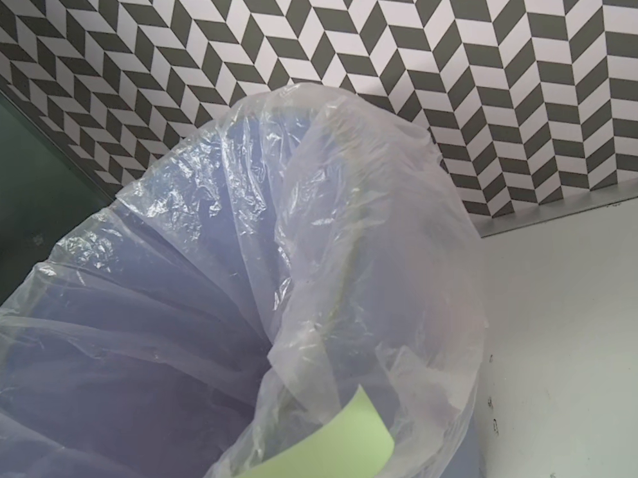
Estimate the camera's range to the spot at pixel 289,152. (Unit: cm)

Roughly 24.9 cm

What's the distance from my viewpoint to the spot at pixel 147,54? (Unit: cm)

Roughly 42.1 cm

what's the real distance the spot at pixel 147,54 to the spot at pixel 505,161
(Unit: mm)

Roughly 371 mm

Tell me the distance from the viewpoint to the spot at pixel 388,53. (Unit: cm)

Roughly 39.1 cm

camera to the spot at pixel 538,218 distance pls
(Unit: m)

Roughly 0.460 m

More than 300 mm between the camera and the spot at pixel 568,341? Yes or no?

Yes

